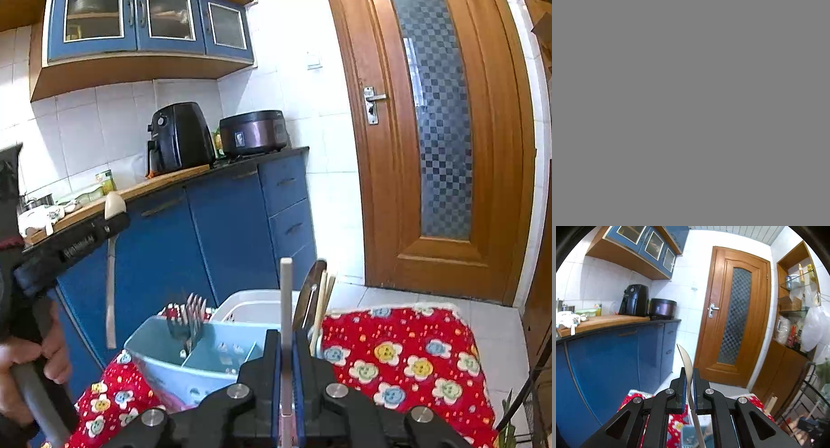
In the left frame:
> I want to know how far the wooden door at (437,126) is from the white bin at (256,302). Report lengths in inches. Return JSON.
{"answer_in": 43.7}
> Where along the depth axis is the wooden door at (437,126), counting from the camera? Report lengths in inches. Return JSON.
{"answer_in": 40.1}
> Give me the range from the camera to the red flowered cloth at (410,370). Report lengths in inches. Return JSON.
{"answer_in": 11.3}
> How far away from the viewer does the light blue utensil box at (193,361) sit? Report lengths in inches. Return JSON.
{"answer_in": 9.7}
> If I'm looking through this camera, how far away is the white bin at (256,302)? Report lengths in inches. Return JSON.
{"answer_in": 15.6}
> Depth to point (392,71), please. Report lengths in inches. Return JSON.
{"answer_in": 40.4}
